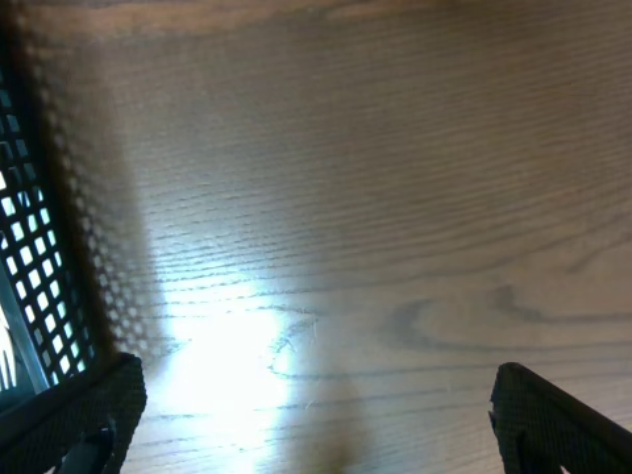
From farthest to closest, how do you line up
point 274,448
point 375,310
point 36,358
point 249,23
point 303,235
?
point 274,448 > point 375,310 > point 303,235 > point 249,23 > point 36,358

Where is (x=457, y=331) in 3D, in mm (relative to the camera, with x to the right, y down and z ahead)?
(100, 66, 301)

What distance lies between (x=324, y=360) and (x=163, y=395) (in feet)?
0.372

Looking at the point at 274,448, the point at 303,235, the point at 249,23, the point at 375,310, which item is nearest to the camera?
the point at 249,23

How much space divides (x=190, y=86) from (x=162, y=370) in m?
0.185

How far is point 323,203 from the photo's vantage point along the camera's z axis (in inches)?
10.41

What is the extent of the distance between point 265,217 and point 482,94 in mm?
150

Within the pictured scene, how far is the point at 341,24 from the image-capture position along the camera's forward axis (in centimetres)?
23.5

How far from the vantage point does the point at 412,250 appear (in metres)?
0.280

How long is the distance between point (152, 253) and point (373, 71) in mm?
171

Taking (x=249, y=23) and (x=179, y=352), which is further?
(x=179, y=352)

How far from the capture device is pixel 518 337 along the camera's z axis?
1.010 ft

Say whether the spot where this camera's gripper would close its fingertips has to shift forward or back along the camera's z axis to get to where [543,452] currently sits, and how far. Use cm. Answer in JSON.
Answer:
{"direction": "back", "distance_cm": 1.8}

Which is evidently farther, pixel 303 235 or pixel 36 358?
pixel 303 235

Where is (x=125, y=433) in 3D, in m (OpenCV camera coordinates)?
(-0.040, 0.041, 0.089)

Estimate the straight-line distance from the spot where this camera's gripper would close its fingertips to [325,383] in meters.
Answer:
0.220

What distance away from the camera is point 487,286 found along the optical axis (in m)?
0.293

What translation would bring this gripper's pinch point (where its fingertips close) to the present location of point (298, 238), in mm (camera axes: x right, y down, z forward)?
(-11, -33, 175)

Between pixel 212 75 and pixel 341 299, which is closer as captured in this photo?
pixel 212 75

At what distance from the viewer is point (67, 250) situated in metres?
0.247

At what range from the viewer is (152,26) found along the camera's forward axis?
226mm

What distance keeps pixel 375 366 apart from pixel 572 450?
0.797 ft

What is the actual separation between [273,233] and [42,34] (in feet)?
0.536

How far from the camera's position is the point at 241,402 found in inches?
11.86

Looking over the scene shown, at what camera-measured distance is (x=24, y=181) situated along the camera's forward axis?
0.211 meters

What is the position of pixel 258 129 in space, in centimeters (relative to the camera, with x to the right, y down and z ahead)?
(-3.3, -6.2, 24.8)

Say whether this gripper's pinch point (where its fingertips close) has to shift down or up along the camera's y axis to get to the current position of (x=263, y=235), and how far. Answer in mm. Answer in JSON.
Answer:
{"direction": "up", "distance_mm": 36}
